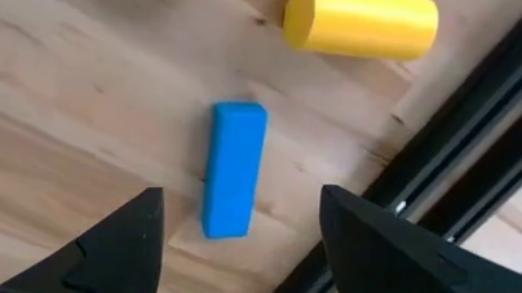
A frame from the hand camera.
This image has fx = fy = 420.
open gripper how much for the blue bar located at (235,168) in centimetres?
3 cm

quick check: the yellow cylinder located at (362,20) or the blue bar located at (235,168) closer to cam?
The yellow cylinder

